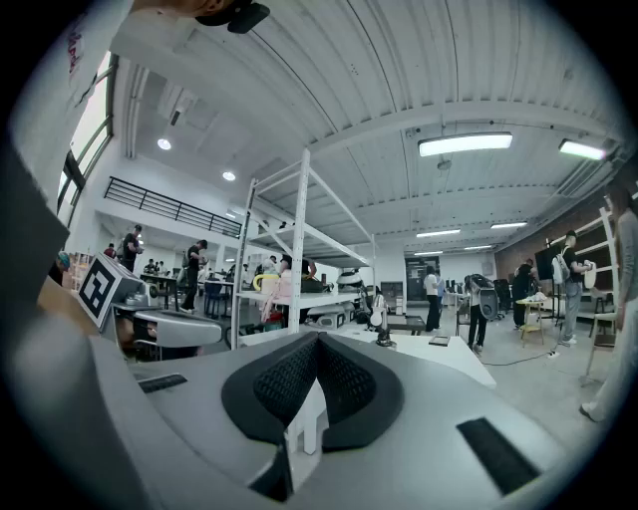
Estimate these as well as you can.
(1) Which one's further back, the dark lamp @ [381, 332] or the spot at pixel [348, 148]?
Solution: the spot at pixel [348, 148]
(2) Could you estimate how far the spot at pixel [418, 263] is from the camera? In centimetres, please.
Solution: 513.7 centimetres
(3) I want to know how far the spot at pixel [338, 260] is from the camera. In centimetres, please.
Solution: 184.5 centimetres
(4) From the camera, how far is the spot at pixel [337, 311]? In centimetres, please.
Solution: 148.1 centimetres
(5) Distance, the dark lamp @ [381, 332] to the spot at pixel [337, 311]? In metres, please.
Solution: 0.816 metres
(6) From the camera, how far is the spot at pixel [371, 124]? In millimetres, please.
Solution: 1282 millimetres
